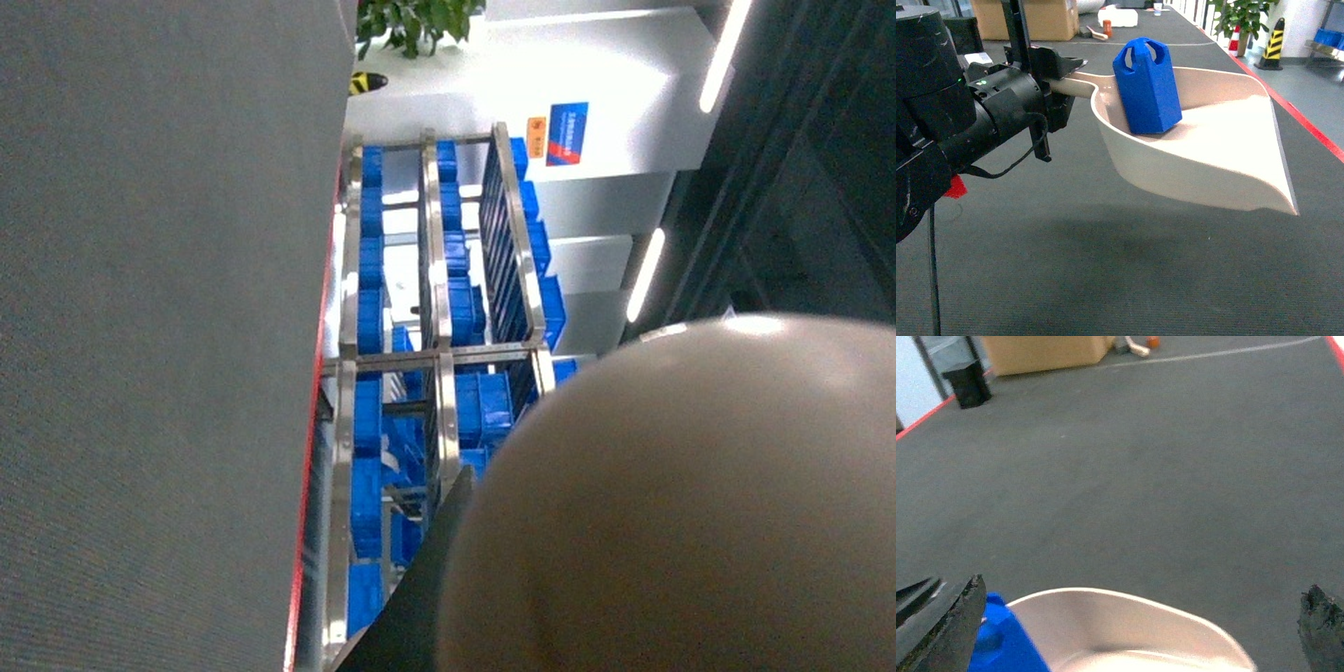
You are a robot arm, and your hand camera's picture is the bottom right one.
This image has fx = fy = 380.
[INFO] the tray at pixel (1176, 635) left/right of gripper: Right
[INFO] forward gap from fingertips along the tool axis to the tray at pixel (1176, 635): 0.09 meters
